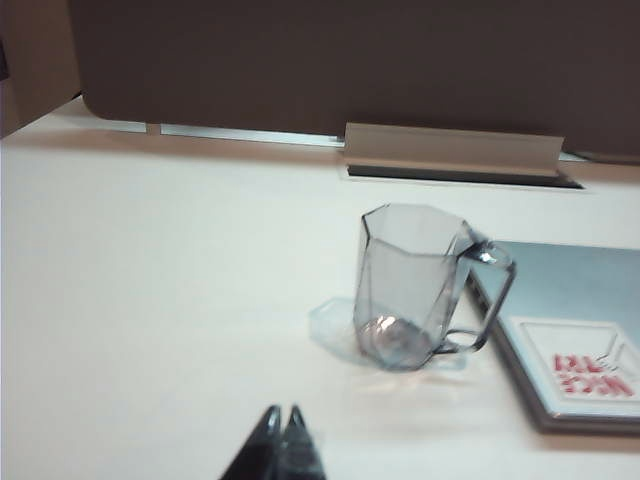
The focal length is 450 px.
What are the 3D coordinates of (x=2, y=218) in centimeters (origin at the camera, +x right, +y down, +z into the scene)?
(-33.7, -2.4, 47.1)

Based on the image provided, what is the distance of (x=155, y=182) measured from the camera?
1.919ft

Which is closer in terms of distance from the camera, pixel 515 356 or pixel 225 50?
pixel 515 356

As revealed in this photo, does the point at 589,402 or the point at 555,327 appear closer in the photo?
the point at 589,402

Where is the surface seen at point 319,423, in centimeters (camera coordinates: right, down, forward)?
(-0.6, 11.5, 28.7)

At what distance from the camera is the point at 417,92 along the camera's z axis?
72.3 cm

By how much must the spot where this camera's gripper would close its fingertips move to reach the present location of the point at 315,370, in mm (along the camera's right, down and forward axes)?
(0, 55, 231)

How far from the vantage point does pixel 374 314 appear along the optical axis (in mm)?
315

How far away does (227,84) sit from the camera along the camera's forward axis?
0.707 meters

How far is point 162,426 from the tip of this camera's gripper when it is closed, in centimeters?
21.5

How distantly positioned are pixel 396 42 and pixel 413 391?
544 millimetres

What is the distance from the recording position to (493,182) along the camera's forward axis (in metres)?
0.697

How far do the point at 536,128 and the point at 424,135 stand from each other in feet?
0.648

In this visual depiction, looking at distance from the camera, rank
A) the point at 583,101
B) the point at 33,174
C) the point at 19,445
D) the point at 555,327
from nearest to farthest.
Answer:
the point at 19,445, the point at 555,327, the point at 33,174, the point at 583,101

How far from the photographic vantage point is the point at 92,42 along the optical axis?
67.0cm

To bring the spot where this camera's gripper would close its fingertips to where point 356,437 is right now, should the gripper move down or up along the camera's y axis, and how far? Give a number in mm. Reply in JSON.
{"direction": "down", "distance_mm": 83}

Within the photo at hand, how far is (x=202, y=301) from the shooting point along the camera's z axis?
0.382 metres

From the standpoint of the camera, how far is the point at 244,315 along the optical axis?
0.371 metres

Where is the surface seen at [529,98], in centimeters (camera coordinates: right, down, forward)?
(32.3, -23.0, 73.4)

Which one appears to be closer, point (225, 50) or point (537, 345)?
point (537, 345)

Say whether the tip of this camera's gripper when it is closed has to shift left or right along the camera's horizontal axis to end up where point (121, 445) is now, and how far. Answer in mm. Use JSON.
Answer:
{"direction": "left", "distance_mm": 109}

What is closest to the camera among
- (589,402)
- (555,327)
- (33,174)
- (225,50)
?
(589,402)

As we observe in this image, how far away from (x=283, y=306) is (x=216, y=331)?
0.061m

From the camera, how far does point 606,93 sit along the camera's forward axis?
732mm

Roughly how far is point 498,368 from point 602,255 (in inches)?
8.63

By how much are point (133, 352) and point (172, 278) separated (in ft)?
0.308

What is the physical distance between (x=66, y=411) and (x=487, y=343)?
0.991 feet
